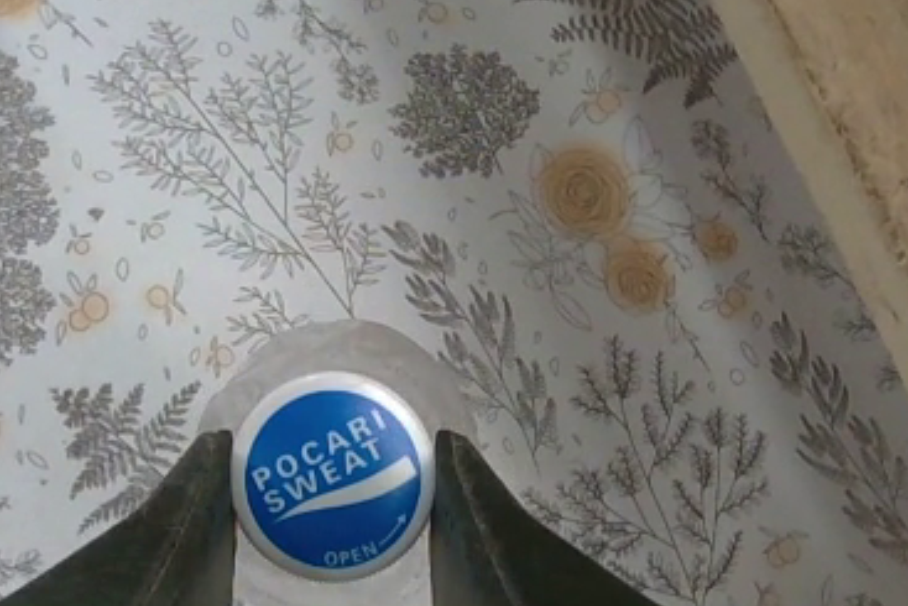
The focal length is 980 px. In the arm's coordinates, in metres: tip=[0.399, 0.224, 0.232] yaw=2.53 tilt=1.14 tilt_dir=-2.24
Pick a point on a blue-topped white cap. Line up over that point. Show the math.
Blue-topped white cap: pixel (332, 456)
Where the gripper would land: (338, 457)
Error right in the image ≈ -0.002 m
Error up in the image ≈ -0.003 m
Image right, in the arm's axes = (cos(yaw), sin(yaw)) = (cos(2.53), sin(2.53)) = (-0.819, 0.574)
Image up, in the arm's axes = (-sin(yaw), cos(yaw)) = (-0.574, -0.819)
Move = error right · image right + error up · image up = -0.002 · (-0.819, 0.574) + (-0.003) · (-0.574, -0.819) = (0.003, 0.001) m
Target = tip + move = (0.399, 0.224) + (0.003, 0.001) = (0.402, 0.225) m
Length of the move = √(0.003² + 0.001²) = 0.003 m
Lined up already (within 0.02 m)? 0.003 < 0.02, so yes
